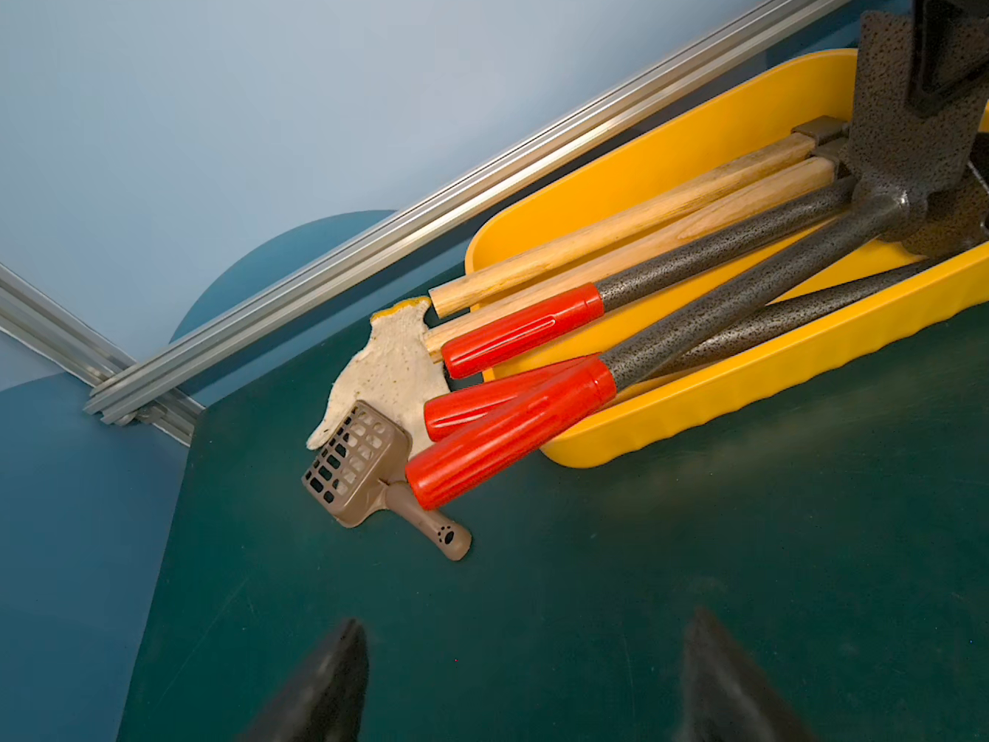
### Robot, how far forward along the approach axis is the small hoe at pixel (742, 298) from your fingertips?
0.192 metres

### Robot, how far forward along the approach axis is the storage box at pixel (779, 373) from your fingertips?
0.184 metres

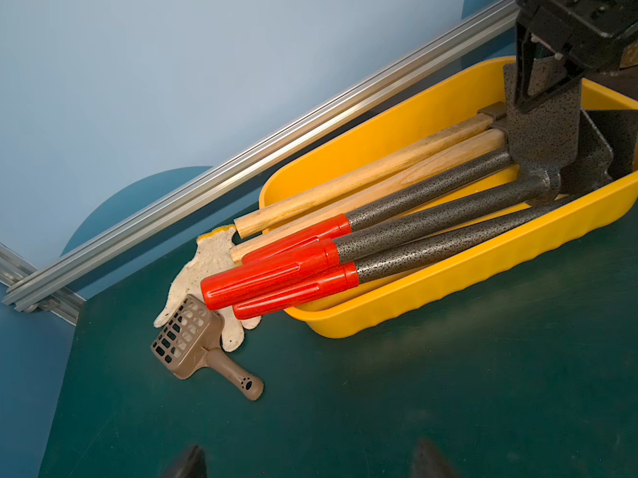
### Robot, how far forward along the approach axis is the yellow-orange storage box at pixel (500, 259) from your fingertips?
0.183 metres

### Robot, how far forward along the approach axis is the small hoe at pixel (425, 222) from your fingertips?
0.203 metres

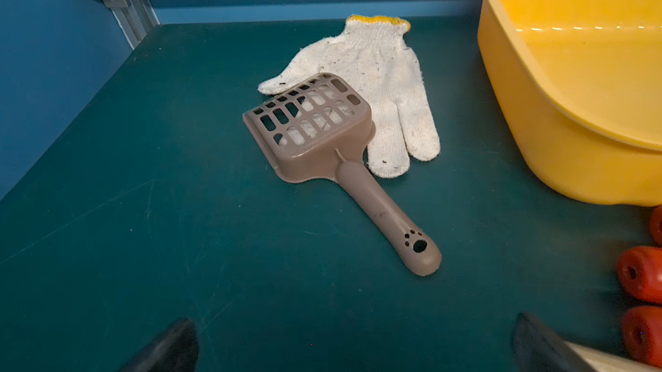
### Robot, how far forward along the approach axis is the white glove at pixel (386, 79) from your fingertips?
0.216 metres

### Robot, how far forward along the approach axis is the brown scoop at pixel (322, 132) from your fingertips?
0.135 metres

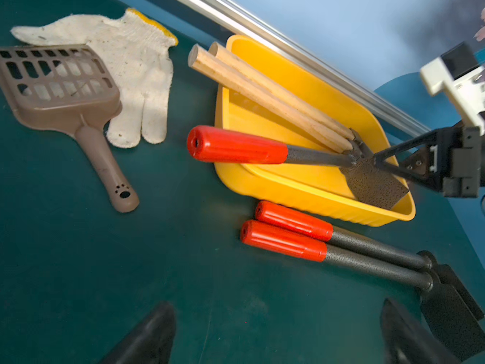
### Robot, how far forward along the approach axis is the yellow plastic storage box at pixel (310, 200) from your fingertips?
0.199 metres

